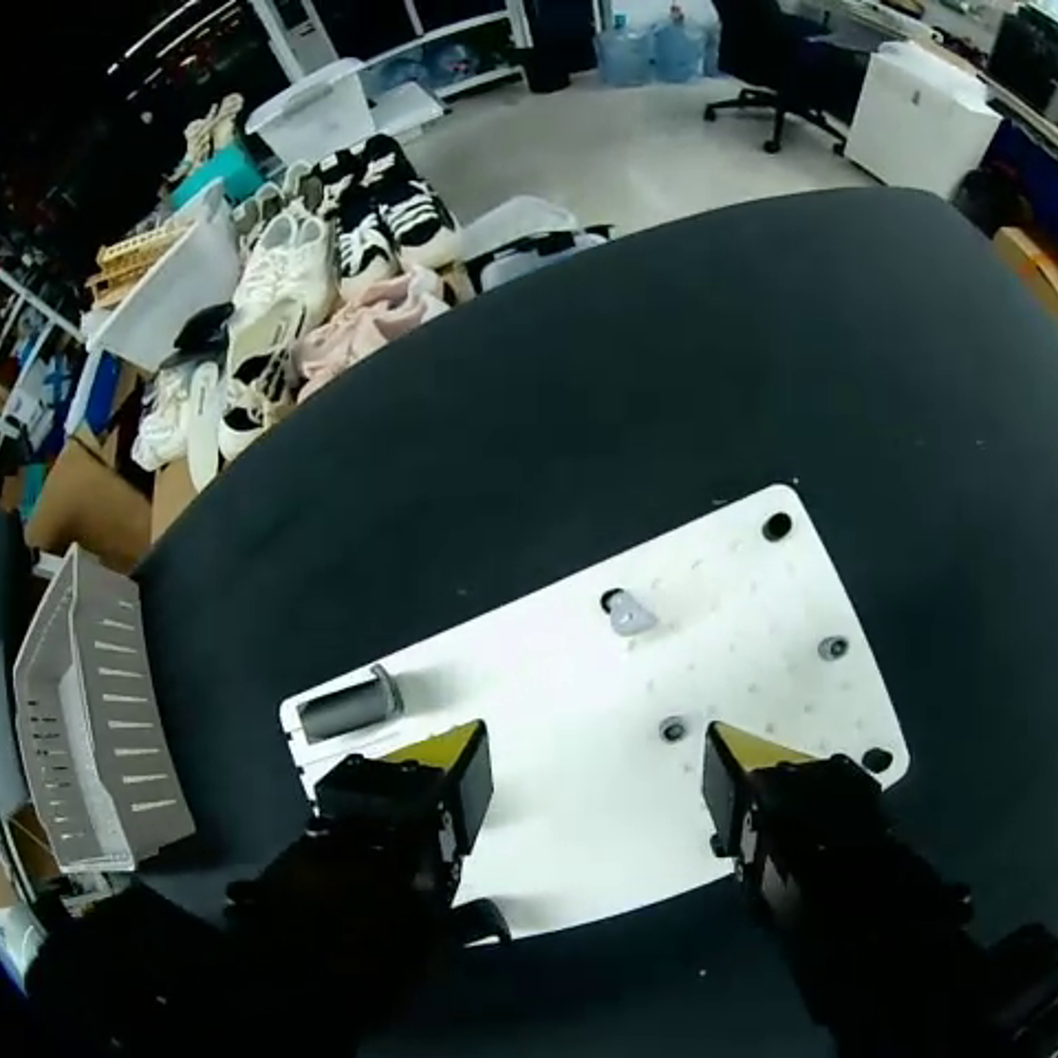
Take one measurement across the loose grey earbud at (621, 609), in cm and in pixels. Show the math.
Actual size ≈ 2.1 cm
Edges: (605, 593), (644, 632)
Size in pixels = √((644 - 605)² + (632 - 593)²) = 55 px
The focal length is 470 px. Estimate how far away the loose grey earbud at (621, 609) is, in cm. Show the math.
Distance = focal length · actual size / size in pixels = 470 · 2.1 / 55 = 17.9 cm
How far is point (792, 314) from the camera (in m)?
0.239
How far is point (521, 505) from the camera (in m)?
0.227
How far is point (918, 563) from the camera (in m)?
0.201
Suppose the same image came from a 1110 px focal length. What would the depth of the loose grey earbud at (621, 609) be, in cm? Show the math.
Distance = focal length · actual size / size in pixels = 1110 · 2.1 / 55 = 42.4 cm
